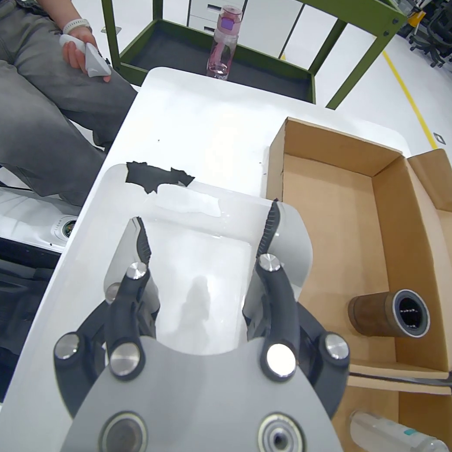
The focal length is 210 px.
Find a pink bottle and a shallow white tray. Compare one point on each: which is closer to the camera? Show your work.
Pink bottle: pixel (222, 42), depth ≈ 61.4 cm
Shallow white tray: pixel (184, 256), depth ≈ 27.8 cm
Compare the depths: 27.8 < 61.4
Closer: shallow white tray
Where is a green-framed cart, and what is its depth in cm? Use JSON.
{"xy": [340, 8], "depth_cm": 38.5}
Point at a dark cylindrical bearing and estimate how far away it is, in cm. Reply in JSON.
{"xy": [388, 313], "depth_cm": 21.4}
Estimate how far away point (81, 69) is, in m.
0.444
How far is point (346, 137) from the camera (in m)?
0.323
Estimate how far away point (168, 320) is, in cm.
24.4
